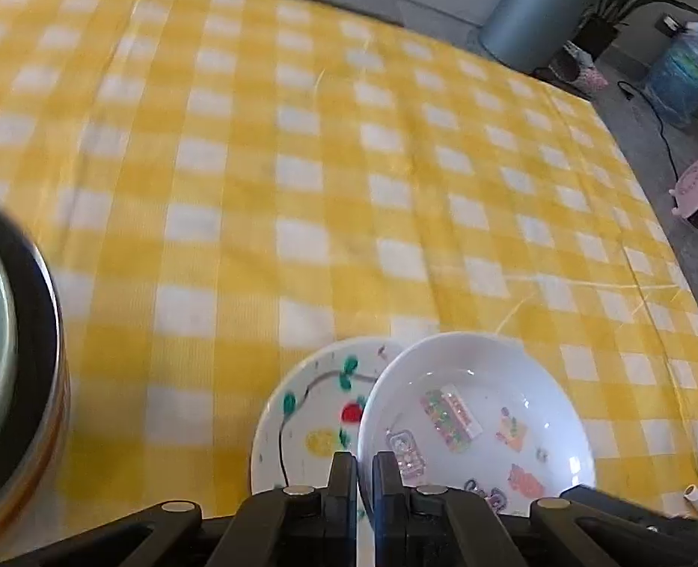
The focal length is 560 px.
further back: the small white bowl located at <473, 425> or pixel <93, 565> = The small white bowl located at <473, 425>.
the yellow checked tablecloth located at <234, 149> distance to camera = 35.3 centimetres.
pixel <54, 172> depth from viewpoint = 29.1 centimetres.
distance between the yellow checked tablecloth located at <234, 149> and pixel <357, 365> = 17.2 centimetres.
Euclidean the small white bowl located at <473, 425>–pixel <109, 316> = 17.9 centimetres.
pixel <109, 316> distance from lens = 25.6 centimetres.
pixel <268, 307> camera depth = 29.4 centimetres.
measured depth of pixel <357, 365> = 27.1 centimetres.
